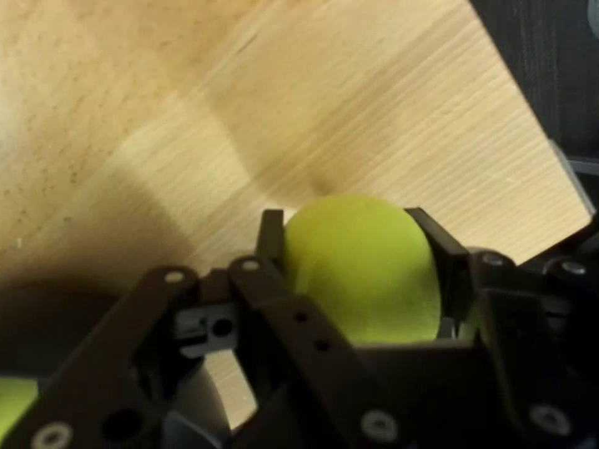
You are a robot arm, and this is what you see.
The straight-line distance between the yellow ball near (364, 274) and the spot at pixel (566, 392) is 6.4 cm.
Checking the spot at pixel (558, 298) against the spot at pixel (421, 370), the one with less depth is the spot at pixel (421, 370).
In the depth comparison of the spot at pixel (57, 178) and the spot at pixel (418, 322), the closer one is the spot at pixel (418, 322).
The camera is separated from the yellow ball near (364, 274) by 13.3 cm.
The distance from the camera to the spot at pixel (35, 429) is 7.0 cm.
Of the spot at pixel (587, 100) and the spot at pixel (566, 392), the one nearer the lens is the spot at pixel (566, 392).
